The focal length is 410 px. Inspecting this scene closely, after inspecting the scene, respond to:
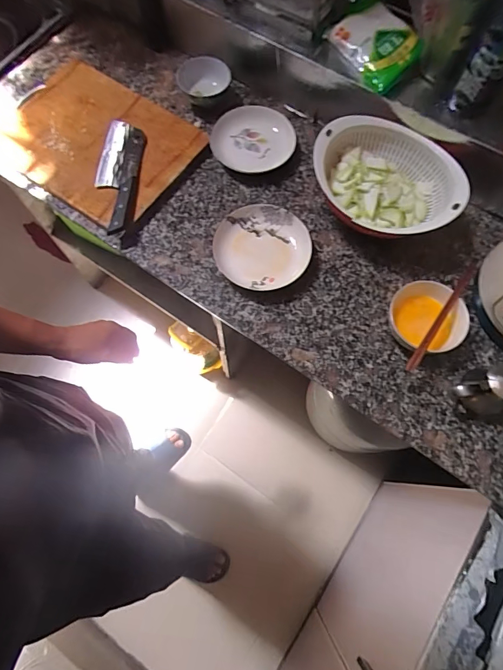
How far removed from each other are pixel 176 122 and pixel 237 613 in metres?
1.354

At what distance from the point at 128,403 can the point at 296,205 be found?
90.1cm

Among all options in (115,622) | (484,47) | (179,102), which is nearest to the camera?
(484,47)

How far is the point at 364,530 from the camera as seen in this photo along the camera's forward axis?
1.230 metres

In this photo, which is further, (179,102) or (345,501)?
(345,501)

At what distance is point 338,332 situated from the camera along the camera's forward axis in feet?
2.395

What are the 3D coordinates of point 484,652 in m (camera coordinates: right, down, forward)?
(0.336, 0.458, 0.586)

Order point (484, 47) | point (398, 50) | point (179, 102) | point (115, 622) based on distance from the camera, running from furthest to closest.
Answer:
point (115, 622), point (179, 102), point (398, 50), point (484, 47)

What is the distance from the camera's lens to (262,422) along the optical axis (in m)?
1.413

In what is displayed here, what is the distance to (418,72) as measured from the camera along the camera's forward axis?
75.3cm

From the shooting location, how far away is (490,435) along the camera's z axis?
671 millimetres

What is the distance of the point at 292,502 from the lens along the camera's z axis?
131.7 centimetres

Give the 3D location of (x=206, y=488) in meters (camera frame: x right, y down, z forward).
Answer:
(-0.150, 0.510, 1.346)

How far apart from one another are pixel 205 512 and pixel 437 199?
1129 millimetres

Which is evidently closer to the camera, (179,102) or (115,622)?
(179,102)

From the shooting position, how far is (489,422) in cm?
67.5

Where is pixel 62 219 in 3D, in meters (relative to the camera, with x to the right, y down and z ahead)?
(-0.522, -0.320, 1.122)

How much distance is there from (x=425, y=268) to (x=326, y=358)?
0.853ft

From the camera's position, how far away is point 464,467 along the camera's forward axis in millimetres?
656

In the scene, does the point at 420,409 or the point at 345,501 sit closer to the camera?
the point at 420,409

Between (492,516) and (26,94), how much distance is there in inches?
46.73

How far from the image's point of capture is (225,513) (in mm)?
1331

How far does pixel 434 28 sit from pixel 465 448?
0.700 meters
